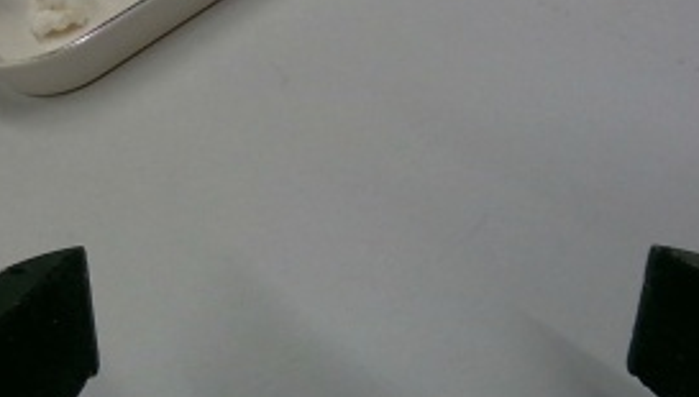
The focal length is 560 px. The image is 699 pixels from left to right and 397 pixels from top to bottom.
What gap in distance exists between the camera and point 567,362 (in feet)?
0.365

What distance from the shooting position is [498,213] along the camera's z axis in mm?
135

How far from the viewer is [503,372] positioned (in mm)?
110

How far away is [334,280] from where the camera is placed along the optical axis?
0.127m

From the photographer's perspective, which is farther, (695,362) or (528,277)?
(528,277)

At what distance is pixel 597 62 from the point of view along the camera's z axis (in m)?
0.166

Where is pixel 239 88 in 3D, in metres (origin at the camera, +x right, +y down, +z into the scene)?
(-0.034, -0.034, 0.173)

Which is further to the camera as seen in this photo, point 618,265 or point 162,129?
point 162,129

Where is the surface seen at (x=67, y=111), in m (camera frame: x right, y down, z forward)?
(-0.091, -0.028, 0.174)

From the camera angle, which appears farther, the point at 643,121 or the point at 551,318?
the point at 643,121

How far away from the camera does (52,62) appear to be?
0.165 m

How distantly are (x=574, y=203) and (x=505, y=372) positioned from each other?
47 mm

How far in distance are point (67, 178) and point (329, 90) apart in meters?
0.080

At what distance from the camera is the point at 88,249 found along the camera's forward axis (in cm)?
13.7

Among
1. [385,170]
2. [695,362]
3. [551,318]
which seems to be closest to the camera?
[695,362]

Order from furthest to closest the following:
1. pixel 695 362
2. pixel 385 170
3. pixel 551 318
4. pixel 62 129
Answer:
pixel 62 129, pixel 385 170, pixel 551 318, pixel 695 362

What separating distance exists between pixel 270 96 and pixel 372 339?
0.281 feet

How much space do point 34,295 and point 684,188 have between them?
0.452 feet

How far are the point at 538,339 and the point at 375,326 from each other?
0.033 m

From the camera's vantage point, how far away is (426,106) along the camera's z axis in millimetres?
161

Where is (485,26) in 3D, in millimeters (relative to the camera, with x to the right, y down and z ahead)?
(42, -54, 181)

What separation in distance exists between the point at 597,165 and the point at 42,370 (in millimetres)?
129

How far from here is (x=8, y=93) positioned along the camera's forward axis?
18.3 cm
